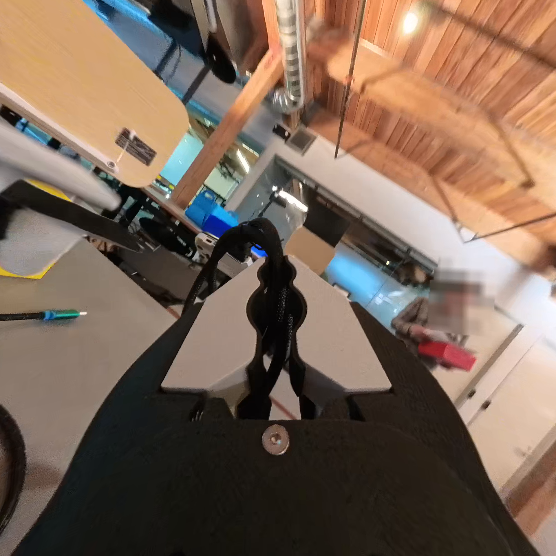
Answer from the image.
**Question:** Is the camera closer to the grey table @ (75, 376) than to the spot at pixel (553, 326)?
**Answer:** Yes.

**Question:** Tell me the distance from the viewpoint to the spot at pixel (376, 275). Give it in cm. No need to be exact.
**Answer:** About 378 cm.

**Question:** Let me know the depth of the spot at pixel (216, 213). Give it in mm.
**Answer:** It's roughly 2183 mm from the lens.

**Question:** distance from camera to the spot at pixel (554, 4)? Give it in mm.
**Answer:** Somewhere near 1583 mm.

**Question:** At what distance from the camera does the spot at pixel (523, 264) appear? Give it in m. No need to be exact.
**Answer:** Somewhere near 3.38 m.

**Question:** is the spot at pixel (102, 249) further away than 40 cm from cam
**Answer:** Yes.

